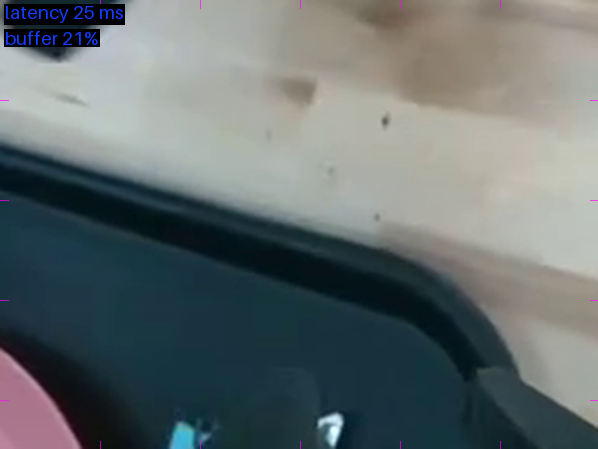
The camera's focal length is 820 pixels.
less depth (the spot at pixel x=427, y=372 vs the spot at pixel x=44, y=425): the spot at pixel x=427, y=372
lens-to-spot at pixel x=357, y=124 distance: 31 cm
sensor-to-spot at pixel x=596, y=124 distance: 27 cm
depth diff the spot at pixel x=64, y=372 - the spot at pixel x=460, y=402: 8 cm
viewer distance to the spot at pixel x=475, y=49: 30 cm
